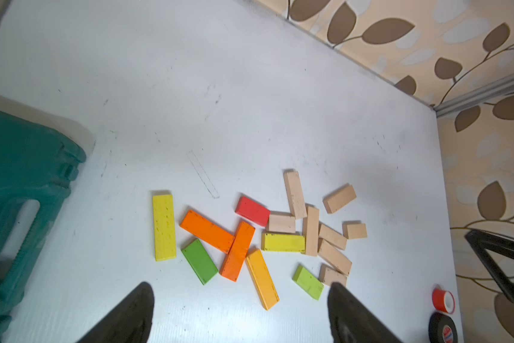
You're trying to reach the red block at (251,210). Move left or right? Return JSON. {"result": "right"}
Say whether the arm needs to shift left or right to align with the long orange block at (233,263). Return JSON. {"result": "left"}
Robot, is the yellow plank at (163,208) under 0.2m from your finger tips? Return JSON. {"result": false}
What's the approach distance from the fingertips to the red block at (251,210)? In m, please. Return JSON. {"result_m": 0.23}
